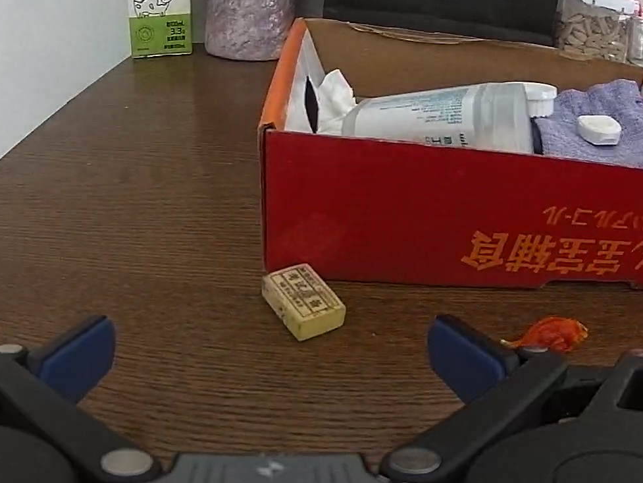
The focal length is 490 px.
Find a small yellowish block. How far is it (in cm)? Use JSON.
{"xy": [305, 302], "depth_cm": 18.9}
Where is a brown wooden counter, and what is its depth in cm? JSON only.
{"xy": [119, 178], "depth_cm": 29.9}
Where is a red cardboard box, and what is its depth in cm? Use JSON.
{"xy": [474, 218], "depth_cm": 18.8}
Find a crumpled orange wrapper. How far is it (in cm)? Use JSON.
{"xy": [550, 333], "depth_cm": 17.0}
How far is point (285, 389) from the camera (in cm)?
16.6
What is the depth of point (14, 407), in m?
0.071
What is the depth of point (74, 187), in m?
0.290
